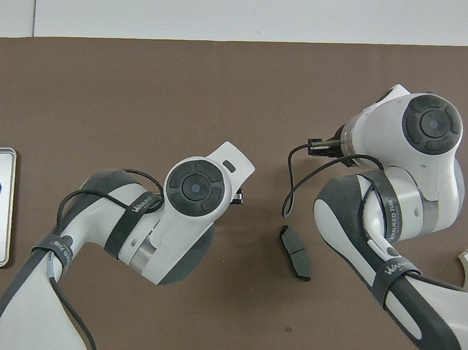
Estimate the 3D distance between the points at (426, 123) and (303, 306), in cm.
47.1
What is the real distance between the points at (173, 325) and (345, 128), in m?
0.49
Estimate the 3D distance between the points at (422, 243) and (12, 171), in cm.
84.7
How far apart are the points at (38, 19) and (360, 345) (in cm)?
95.7
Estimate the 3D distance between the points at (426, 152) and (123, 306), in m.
0.61
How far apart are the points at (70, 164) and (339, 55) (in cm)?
61.6
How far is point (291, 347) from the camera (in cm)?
84.9
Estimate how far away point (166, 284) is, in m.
0.56
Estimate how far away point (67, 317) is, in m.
0.45
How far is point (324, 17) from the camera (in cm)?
94.4
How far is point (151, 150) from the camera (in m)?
0.89
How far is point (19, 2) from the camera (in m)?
0.94
